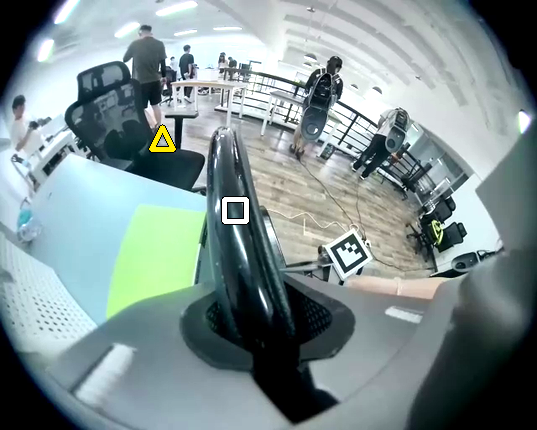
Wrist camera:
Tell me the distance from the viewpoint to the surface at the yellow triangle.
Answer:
4.9 feet
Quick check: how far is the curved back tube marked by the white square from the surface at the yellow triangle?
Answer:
7.9 feet
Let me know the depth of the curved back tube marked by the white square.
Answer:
0.3 feet
